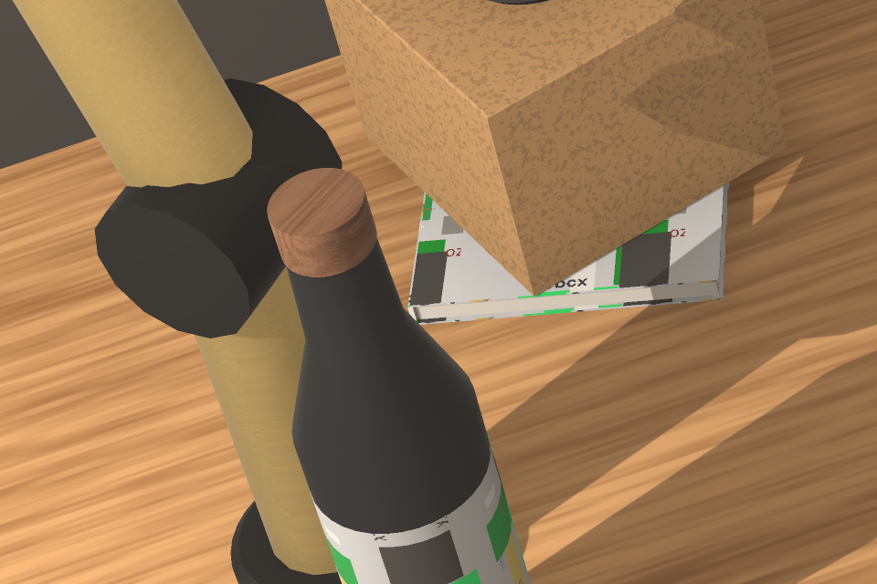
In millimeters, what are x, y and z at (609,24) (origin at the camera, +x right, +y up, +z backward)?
(63, 99, -1223)

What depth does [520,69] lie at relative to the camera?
1215 millimetres

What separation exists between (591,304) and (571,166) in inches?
2.40

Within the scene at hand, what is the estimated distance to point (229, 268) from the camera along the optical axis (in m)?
1.024

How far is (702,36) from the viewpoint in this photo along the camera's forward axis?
4.054ft

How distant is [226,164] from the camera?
3.377 feet

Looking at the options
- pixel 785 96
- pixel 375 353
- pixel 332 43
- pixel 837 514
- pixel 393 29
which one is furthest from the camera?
pixel 332 43

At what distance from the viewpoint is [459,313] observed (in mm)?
1276

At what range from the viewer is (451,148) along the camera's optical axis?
1.256 metres

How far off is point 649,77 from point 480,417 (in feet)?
0.750

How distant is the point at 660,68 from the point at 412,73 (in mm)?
95

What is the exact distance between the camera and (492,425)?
123.2cm

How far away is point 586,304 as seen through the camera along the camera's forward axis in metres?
1.266

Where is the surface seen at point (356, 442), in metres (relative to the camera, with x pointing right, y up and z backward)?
(-0.025, -0.047, -1.023)

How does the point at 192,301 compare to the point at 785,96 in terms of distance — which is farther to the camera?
the point at 785,96

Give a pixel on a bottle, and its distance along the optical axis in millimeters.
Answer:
(384, 409), 1018 millimeters

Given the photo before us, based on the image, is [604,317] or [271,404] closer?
[271,404]
